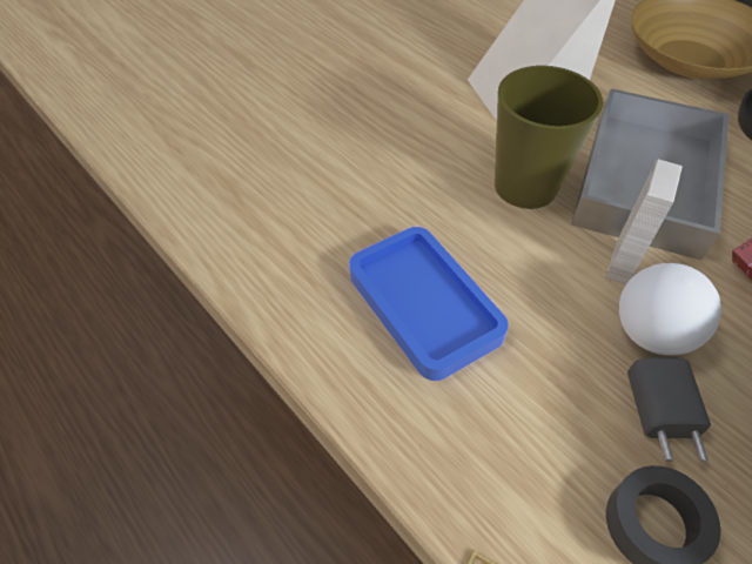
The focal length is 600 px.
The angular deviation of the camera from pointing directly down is 37°.
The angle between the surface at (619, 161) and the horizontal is 0°.
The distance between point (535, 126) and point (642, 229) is 9 cm.
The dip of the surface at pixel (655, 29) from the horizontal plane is 36°.
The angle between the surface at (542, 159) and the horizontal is 83°.
